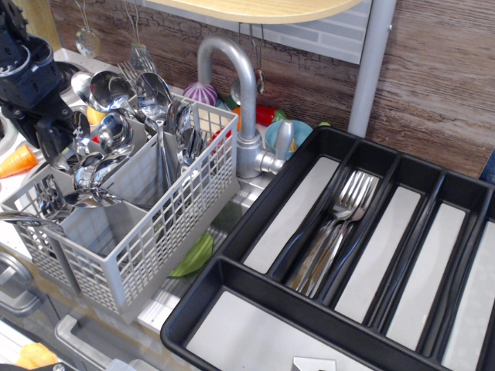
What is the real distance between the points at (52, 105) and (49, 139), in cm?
3.6
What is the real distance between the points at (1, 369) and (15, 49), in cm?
25.1
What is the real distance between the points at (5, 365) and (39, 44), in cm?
27.1
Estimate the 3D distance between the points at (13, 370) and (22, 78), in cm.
24.9
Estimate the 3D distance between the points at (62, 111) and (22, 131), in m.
0.070
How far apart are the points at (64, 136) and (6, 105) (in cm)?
5.8
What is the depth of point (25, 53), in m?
0.398
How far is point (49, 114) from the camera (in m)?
0.418
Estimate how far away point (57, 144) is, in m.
0.466
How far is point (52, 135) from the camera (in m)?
0.441
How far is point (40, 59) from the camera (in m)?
0.412
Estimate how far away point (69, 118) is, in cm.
41.8
